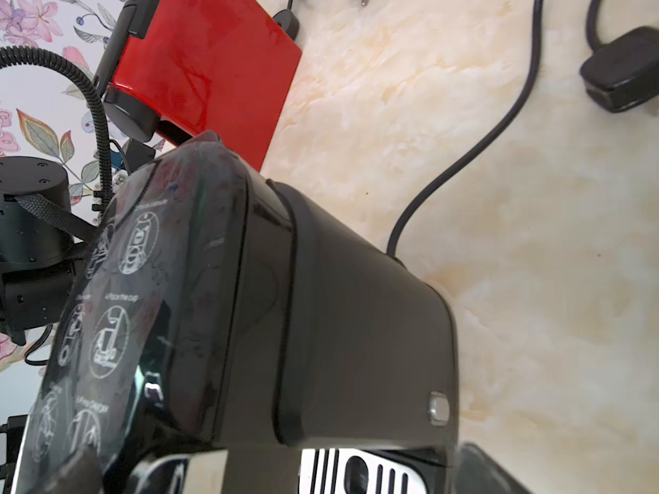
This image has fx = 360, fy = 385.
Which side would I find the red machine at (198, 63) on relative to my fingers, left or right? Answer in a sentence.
In this image, the red machine at (198, 63) sits on the gripper's left.
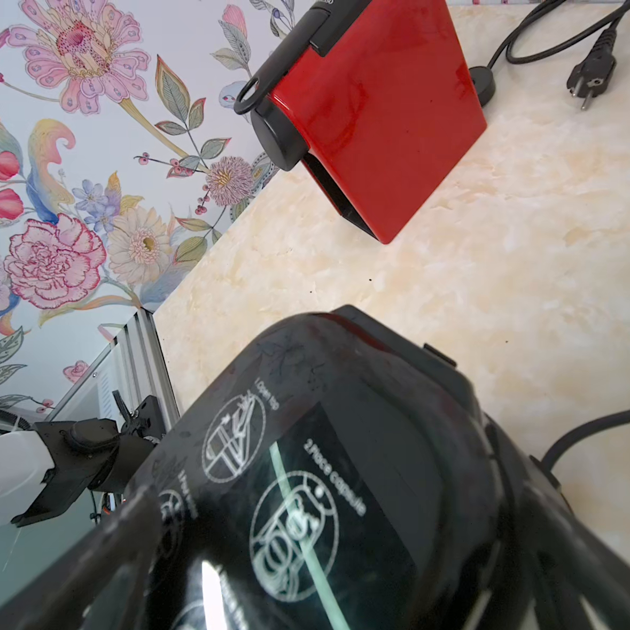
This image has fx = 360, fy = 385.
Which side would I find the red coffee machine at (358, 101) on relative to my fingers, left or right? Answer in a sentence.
In this image, the red coffee machine at (358, 101) sits on the gripper's right.
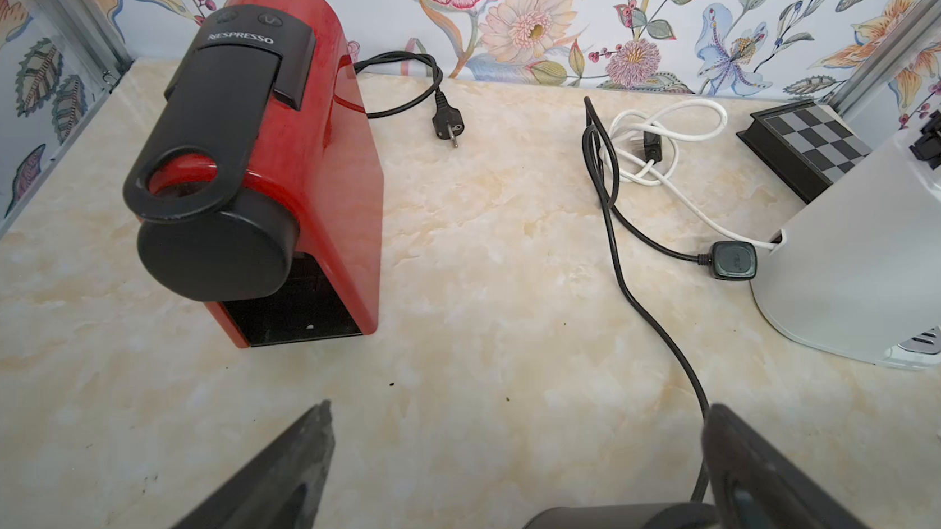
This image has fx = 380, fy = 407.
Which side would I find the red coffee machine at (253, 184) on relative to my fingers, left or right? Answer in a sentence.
In this image, the red coffee machine at (253, 184) sits on the gripper's left.
